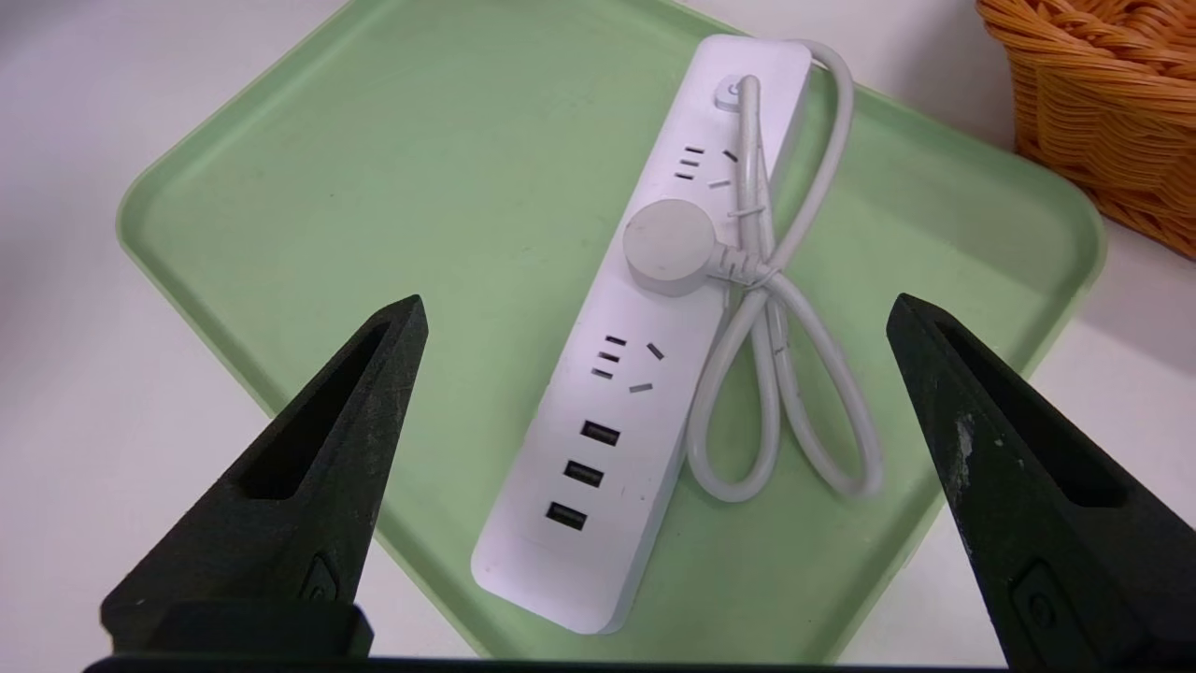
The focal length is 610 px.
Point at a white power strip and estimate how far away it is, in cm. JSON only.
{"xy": [562, 550], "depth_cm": 18.4}
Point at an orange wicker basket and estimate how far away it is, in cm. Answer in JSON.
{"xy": [1103, 52], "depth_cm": 16.3}
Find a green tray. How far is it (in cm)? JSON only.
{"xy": [417, 164], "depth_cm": 30.0}
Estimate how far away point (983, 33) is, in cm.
28.1
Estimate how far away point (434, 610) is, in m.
0.214
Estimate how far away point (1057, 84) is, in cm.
18.5
